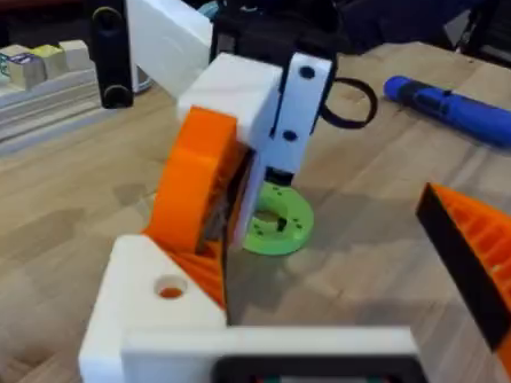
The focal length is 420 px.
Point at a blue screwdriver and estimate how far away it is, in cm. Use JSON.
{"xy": [495, 125], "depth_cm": 54.7}
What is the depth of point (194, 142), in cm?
13.0
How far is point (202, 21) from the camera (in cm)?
25.0
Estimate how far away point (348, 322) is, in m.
0.333
